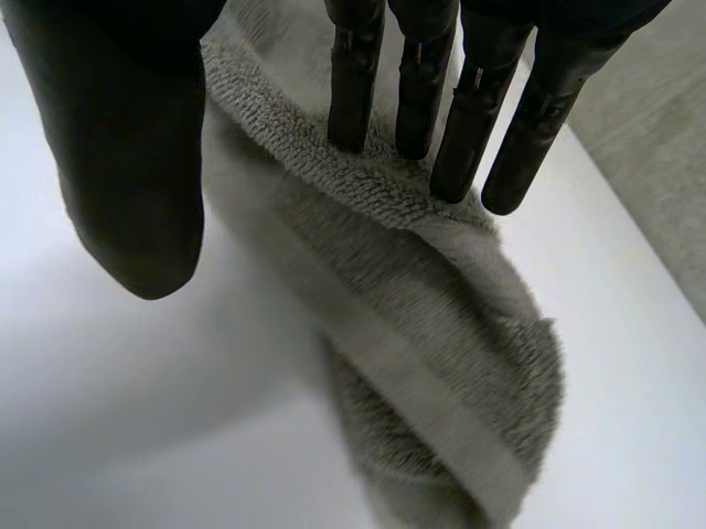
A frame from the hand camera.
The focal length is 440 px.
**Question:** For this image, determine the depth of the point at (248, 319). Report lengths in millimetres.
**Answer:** about 215 mm

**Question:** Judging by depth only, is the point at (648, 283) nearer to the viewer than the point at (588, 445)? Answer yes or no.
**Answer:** no

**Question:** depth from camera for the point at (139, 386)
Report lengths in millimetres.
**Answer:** about 183 mm

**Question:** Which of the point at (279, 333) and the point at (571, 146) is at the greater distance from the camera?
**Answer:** the point at (571, 146)

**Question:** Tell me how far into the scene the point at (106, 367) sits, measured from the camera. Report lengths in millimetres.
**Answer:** about 180 mm

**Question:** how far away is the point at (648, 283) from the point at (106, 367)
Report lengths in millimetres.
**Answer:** about 567 mm

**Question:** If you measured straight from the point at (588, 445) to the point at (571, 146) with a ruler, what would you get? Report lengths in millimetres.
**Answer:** about 443 mm

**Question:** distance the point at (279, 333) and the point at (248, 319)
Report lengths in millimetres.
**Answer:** about 17 mm

